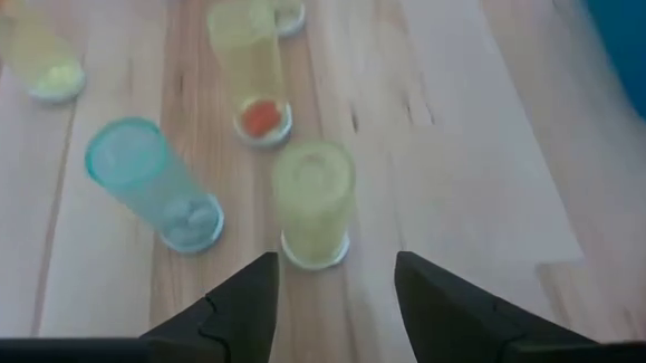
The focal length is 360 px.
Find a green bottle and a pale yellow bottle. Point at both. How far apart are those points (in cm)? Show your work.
Green bottle: pixel (154, 185), depth ≈ 10.2 cm
Pale yellow bottle: pixel (314, 203), depth ≈ 9.5 cm
Gap across the image ≈ 4.5 cm
Depth gap = 10.2 − 9.5 = 0.7 cm
Straight-line distance = √(gap across the image² + depth gap²) = √(4.5² + 0.7²) = 4.6 cm
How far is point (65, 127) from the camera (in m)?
0.177
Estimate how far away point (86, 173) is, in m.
0.167
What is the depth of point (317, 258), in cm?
14.2
